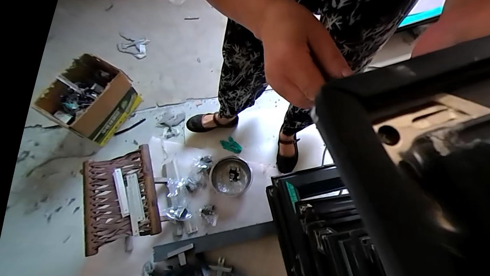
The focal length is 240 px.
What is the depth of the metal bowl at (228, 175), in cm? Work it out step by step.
Edge pixels: (209, 175), (252, 175)
Real size ≈ 19.9 cm
Apparent size = 252 - 209 = 43 px
Distance = focal length · real size / apparent size = 240 · 19.9 / 43 = 111.1 cm
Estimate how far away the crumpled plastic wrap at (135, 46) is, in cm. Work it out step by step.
Edge pixels: (116, 44), (146, 52)
Real size ≈ 19.0 cm
Apparent size = √((146 - 116)² + (52 - 44)²) = 31 px
Distance = focal length · real size / apparent size = 240 · 19.0 / 31 = 147.1 cm
